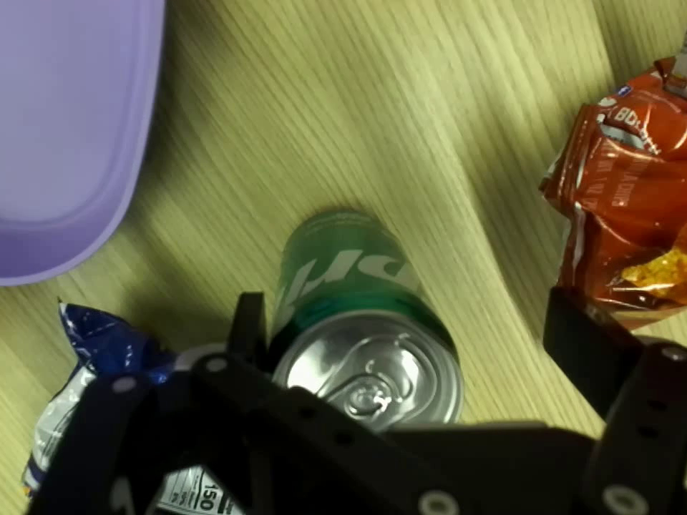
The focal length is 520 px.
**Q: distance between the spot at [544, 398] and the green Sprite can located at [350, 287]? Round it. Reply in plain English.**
About 6 inches.

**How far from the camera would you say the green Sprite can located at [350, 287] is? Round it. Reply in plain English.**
I'd estimate 6 inches.

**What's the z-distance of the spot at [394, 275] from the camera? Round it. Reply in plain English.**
Looks like 6 inches.

